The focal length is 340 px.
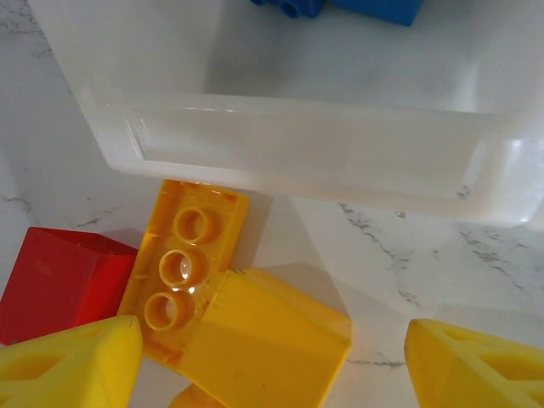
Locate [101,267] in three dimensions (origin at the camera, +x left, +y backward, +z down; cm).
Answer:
(5.4, -10.6, 1.9)

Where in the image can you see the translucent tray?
(297, 153)

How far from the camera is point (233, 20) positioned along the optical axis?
0.14 metres

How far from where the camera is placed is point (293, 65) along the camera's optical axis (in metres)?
0.13

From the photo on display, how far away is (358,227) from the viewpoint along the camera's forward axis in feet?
0.38

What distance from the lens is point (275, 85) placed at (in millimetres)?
130

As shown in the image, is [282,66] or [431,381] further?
[282,66]

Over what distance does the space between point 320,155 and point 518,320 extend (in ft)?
0.27

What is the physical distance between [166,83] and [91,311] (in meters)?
0.08

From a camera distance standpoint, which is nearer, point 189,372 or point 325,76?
point 189,372

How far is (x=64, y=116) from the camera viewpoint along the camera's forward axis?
15.6cm

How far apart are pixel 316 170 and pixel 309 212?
36 mm

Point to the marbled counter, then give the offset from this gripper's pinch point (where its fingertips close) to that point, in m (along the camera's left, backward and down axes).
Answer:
(408, 247), offset (-0.045, -0.019, -0.022)

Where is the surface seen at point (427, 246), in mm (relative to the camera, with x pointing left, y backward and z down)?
(-52, -111, 13)

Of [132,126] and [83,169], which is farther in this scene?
[83,169]

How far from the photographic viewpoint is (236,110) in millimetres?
85

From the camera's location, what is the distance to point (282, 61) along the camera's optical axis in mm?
131

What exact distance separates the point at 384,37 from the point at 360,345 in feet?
0.36

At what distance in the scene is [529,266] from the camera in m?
0.10
